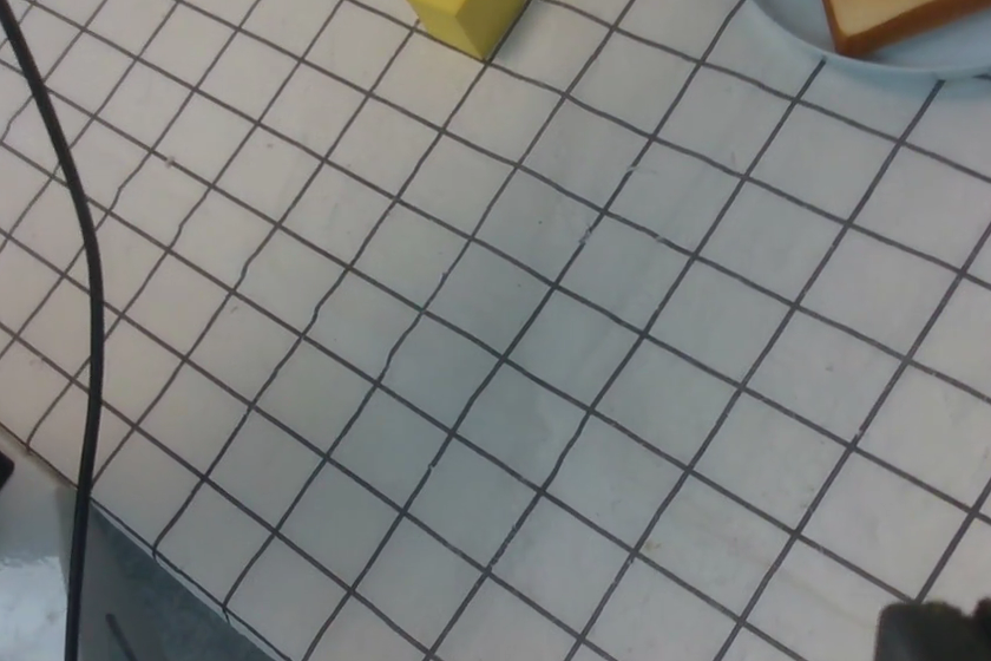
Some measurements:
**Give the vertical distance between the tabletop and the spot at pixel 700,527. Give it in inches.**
It's 0.0 inches up.

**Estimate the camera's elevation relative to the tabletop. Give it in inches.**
It's 16.1 inches up.

